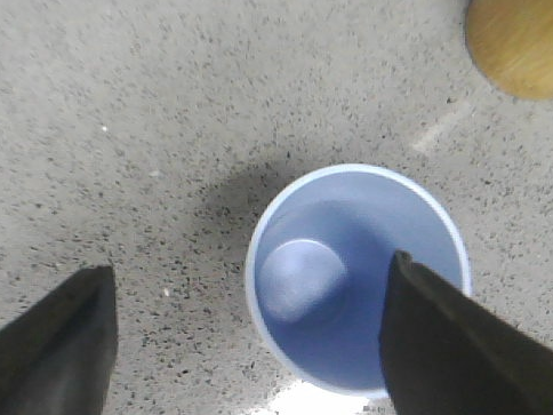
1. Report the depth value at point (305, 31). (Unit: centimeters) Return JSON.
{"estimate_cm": 32}
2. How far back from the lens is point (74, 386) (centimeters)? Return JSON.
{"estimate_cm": 9}
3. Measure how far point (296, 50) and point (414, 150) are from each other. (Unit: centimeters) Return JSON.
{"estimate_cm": 9}
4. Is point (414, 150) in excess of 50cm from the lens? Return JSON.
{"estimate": false}
